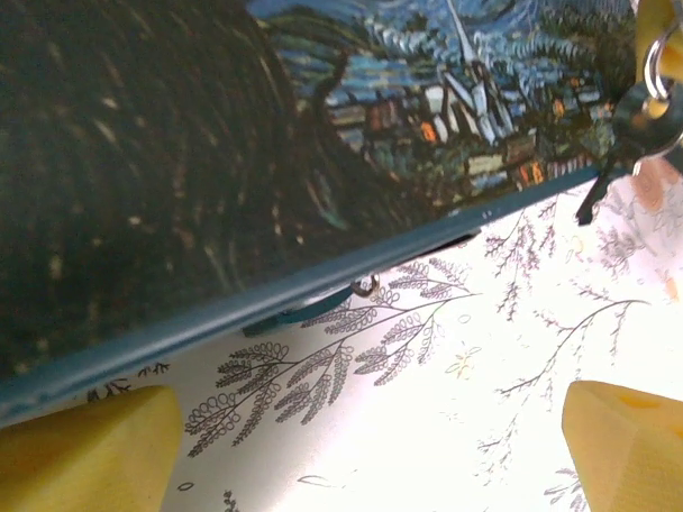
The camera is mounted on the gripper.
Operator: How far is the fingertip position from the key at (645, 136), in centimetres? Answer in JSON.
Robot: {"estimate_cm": 8.1}
